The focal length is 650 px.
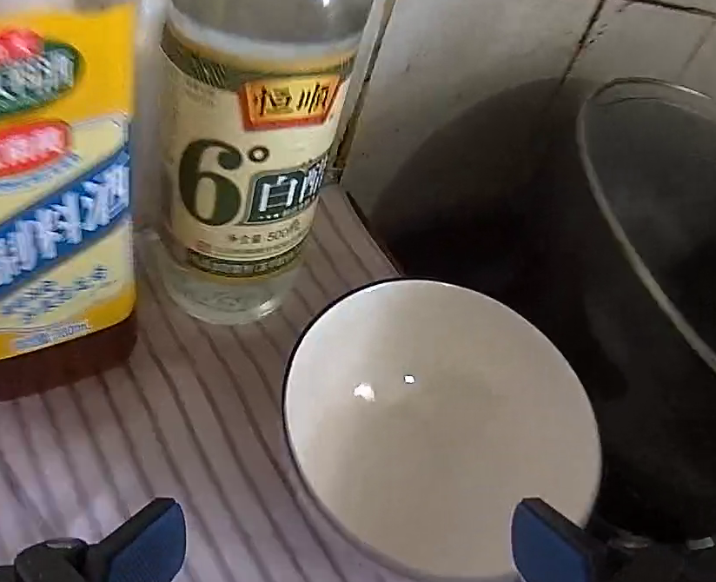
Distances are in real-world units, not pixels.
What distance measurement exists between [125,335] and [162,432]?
0.04 meters

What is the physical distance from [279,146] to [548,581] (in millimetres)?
154

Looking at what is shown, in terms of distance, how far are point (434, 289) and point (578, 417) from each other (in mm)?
73

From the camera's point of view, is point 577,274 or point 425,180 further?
point 425,180

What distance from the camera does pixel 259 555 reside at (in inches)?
8.69

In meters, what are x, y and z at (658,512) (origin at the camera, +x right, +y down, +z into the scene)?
(0.141, 0.099, 0.262)

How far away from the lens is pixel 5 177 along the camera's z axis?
0.512 feet

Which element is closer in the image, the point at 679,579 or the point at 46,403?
the point at 679,579

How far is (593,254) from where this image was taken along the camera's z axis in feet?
0.80

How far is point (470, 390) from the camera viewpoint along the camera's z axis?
24.5cm

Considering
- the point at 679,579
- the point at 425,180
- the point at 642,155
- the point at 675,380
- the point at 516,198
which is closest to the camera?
the point at 679,579

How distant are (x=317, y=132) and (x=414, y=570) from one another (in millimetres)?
143

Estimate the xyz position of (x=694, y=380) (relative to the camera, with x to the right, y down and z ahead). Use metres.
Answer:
(0.125, 0.030, 0.213)

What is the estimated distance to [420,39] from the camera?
295 mm

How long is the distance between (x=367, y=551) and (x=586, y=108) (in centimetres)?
22.6

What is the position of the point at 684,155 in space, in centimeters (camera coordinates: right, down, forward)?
(16.2, -7.1, 28.7)

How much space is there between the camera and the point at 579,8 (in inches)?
12.93

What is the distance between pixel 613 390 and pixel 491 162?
20.1cm

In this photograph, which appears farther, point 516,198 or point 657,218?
point 516,198

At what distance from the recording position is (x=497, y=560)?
0.19 metres

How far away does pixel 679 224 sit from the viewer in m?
0.25

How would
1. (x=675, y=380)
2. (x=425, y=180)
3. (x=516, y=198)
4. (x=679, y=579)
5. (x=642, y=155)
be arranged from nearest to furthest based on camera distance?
(x=679, y=579)
(x=675, y=380)
(x=642, y=155)
(x=425, y=180)
(x=516, y=198)

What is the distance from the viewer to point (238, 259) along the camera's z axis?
245 mm
